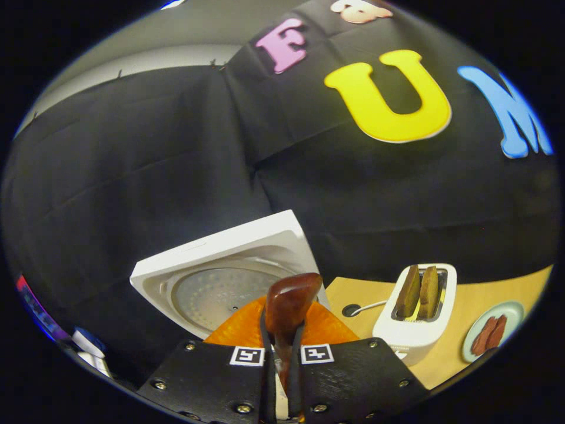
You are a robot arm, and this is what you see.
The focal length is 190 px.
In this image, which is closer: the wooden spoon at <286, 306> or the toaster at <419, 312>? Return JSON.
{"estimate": "wooden spoon"}
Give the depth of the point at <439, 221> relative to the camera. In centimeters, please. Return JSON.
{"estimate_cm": 34.6}
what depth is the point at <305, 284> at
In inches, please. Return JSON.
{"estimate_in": 3.3}
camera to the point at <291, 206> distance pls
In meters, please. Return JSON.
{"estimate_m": 0.630}
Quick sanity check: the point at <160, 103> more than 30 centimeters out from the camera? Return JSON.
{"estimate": true}
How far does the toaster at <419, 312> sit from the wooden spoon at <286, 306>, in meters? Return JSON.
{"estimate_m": 0.244}
